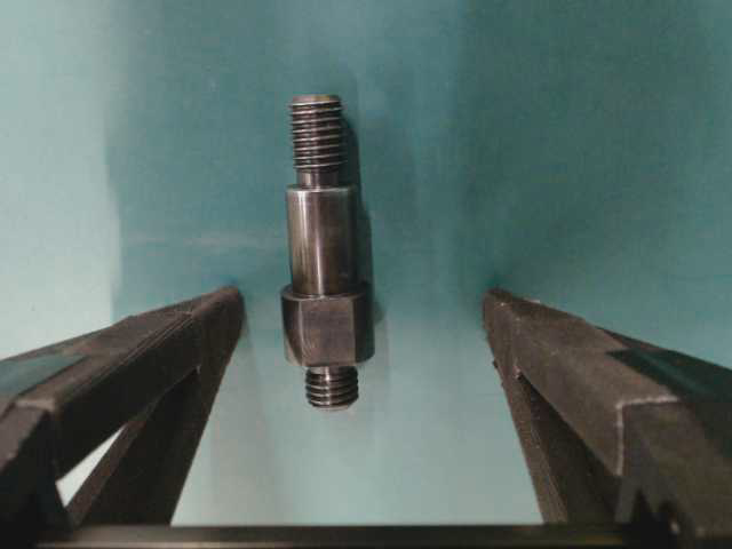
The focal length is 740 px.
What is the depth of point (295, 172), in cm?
15.4
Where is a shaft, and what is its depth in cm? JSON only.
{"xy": [323, 253], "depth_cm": 14.9}
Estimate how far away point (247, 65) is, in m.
0.147
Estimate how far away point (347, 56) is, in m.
0.148
